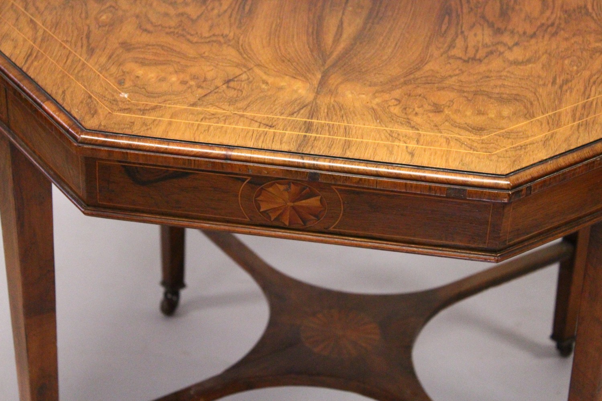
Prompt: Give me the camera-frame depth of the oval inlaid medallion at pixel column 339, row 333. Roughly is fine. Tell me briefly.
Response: Close to 1.8 meters.

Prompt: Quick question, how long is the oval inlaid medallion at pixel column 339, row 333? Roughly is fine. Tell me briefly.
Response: Probably 0.1 meters.

